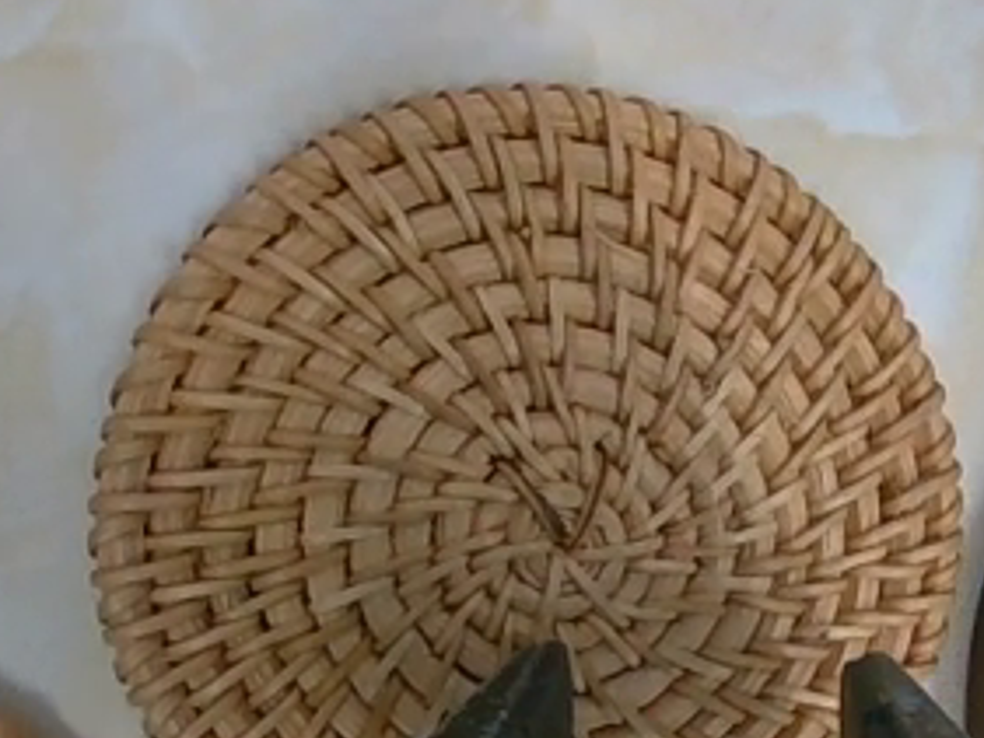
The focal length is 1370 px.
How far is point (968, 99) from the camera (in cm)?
16.6
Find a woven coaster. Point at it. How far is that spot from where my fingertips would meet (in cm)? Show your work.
Where the fingertips would meet: pixel (702, 689), depth ≈ 14.9 cm
Woven coaster: pixel (523, 369), depth ≈ 14.8 cm
Ahead = object depth − fingertip depth = 14.8 − 14.9 = -0.1 cm
Right of the fingertips ≈ -1.9 cm
Down from the fingertips ≈ -3.5 cm
Distance = √(ahead² + right² + down²) = √((-0.1)² + (-1.9)² + (-3.5)²) = 4.0 cm
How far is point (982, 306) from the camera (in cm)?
17.0
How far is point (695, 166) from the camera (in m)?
0.152
